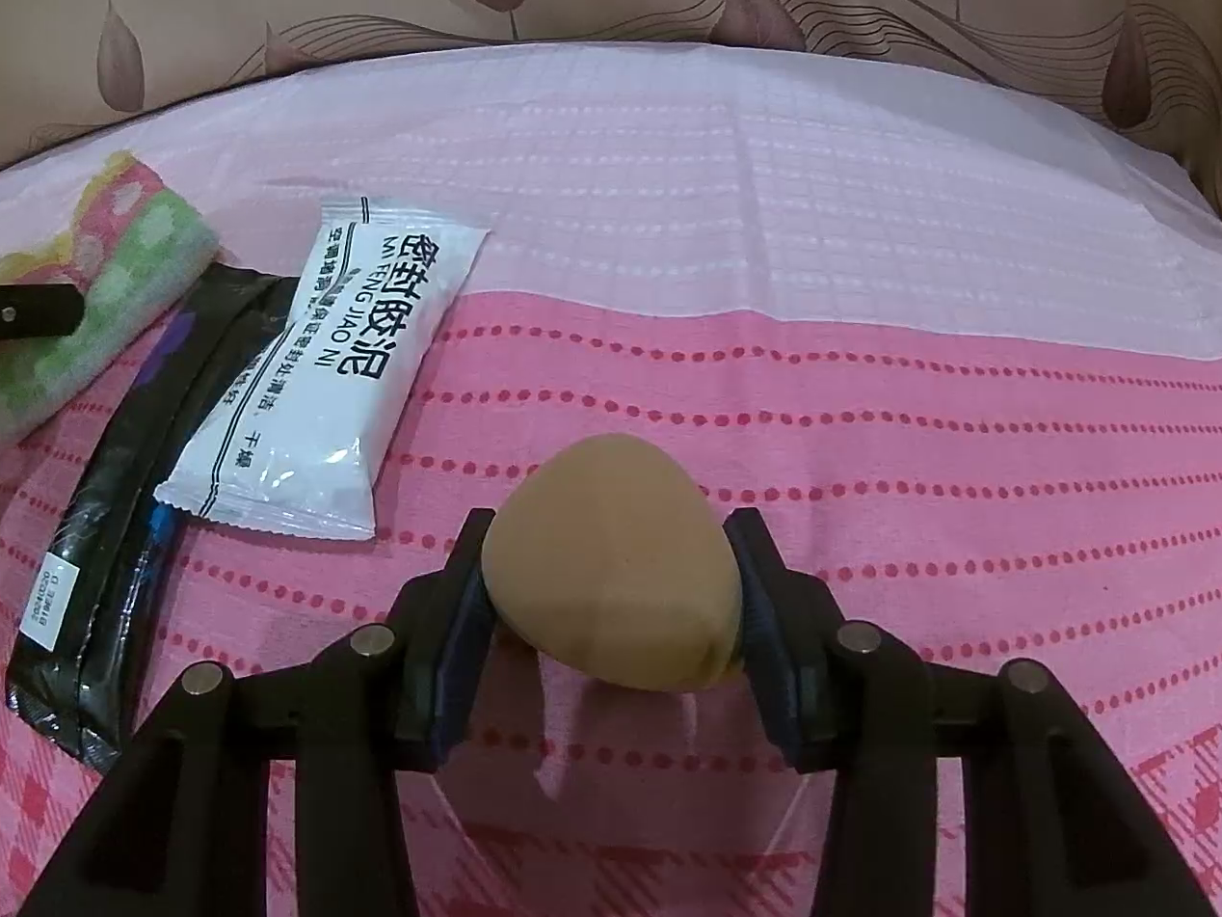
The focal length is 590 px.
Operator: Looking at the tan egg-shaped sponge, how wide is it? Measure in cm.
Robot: 4.3
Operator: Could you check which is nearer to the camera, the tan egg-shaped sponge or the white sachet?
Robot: tan egg-shaped sponge
